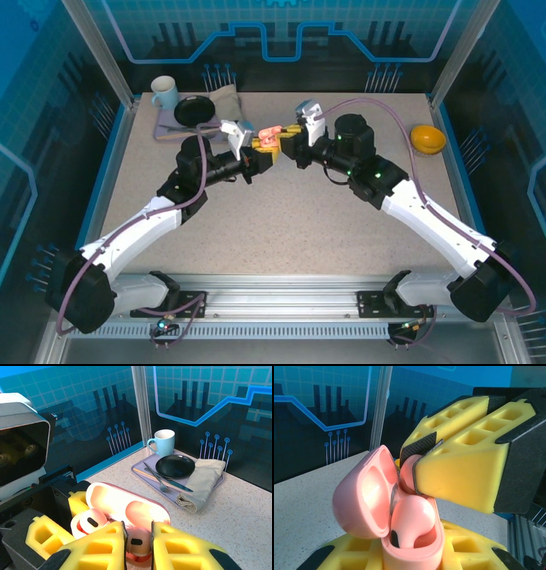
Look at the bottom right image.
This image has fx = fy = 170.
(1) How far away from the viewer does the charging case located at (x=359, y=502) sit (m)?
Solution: 0.042
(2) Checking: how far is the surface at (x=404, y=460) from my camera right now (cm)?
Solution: 9.0
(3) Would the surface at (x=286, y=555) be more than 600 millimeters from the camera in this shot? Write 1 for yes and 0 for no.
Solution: 0
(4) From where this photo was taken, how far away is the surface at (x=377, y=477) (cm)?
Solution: 6.4
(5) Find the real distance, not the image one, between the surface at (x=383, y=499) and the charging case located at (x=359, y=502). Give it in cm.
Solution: 2.0
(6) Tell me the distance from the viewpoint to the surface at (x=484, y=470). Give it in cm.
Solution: 6.6
